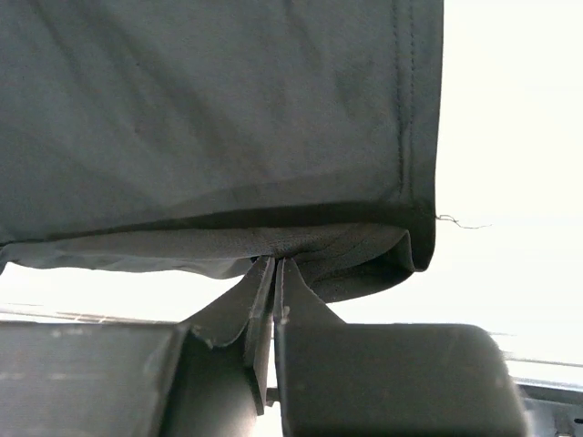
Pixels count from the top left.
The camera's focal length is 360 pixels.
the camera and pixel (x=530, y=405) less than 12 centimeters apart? no
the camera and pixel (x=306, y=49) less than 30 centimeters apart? yes
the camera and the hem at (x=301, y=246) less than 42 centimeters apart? yes
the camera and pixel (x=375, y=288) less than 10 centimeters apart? no
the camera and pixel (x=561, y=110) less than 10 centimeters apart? no
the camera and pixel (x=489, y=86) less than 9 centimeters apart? no
